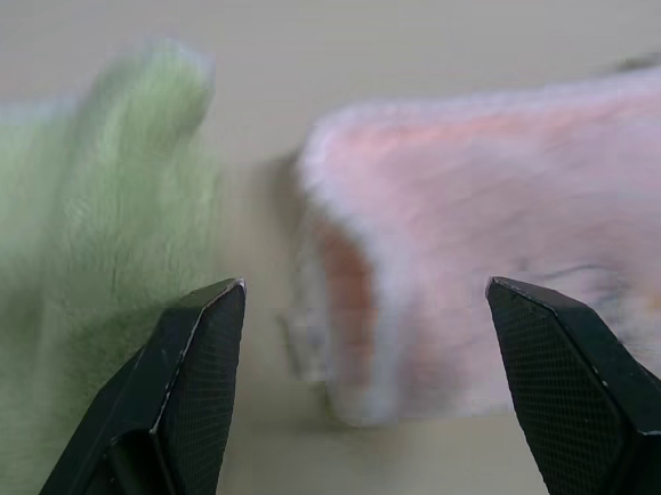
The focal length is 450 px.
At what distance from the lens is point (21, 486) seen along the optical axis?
0.088 m

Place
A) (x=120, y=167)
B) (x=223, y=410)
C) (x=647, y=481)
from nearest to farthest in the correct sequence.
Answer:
(x=647, y=481), (x=223, y=410), (x=120, y=167)

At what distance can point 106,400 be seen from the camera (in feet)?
0.203

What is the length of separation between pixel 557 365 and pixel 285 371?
0.077m

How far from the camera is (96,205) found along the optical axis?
0.377 ft

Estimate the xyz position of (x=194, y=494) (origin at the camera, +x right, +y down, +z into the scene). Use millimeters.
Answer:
(-20, 37, 66)

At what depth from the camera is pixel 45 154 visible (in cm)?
13.1

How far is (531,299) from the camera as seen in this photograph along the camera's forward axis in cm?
8.4

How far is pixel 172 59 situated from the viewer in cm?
12.5

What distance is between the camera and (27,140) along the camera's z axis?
0.452 feet

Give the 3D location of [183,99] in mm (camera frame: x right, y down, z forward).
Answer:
(-43, -43, 130)

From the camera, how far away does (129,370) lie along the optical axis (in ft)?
0.215

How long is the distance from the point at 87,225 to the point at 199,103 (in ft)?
0.160

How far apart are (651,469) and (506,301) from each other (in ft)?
0.139

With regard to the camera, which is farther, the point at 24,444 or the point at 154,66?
the point at 154,66

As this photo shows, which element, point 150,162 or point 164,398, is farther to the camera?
point 150,162

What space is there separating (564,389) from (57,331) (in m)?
0.104

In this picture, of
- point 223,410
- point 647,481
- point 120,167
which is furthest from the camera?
point 120,167

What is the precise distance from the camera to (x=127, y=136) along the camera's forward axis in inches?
4.88

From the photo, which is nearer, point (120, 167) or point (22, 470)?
point (22, 470)

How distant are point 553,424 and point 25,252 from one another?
0.124m

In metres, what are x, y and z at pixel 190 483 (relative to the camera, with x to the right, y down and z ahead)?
(-0.021, 0.035, 0.065)

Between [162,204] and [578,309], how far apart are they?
105 mm
